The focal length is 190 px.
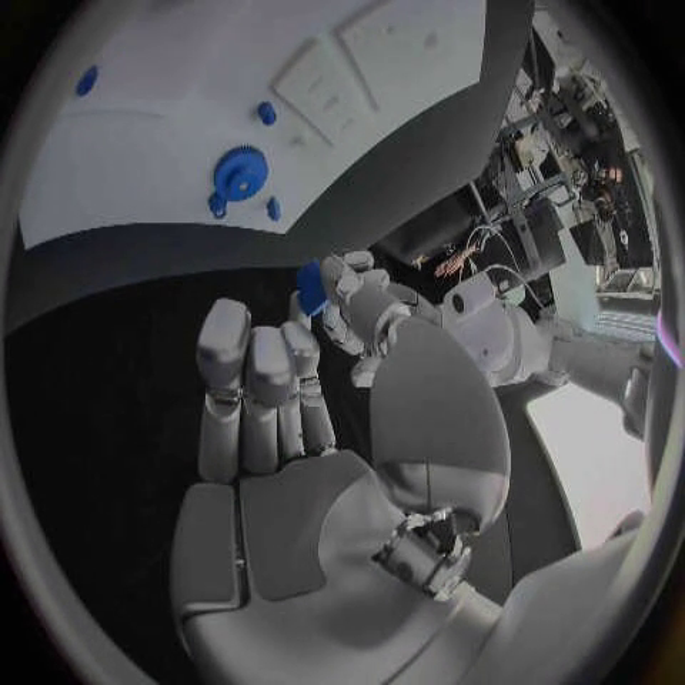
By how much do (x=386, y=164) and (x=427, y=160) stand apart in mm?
109

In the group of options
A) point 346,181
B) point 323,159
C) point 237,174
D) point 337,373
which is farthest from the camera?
point 337,373

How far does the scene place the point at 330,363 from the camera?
1.033 m

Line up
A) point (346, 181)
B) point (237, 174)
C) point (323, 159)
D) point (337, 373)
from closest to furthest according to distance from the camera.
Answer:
point (237, 174), point (323, 159), point (346, 181), point (337, 373)

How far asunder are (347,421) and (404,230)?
3.591ft

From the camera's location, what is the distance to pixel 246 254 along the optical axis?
1.113 ft

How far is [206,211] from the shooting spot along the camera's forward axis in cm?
18.4

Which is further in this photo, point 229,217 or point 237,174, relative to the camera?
point 229,217

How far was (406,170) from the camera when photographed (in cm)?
31.7

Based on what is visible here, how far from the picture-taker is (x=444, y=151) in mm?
285

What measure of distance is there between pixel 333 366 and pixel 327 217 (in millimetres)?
738

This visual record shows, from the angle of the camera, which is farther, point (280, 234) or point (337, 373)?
point (337, 373)

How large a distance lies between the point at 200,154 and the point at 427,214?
1390 mm

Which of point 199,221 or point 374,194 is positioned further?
point 374,194

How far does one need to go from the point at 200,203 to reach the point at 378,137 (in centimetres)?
24.2

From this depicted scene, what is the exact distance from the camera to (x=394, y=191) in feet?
1.265

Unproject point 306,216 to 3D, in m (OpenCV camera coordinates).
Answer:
(-0.059, -0.191, 0.332)

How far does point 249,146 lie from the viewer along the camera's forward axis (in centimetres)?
14.5

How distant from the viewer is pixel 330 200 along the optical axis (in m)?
0.321

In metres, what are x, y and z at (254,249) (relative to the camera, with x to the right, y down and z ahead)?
(-0.161, -0.146, 0.338)

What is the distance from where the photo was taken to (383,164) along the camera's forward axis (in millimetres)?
278

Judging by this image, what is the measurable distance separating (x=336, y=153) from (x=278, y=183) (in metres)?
0.083

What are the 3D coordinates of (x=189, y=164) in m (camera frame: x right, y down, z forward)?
(-0.141, -0.135, 0.120)
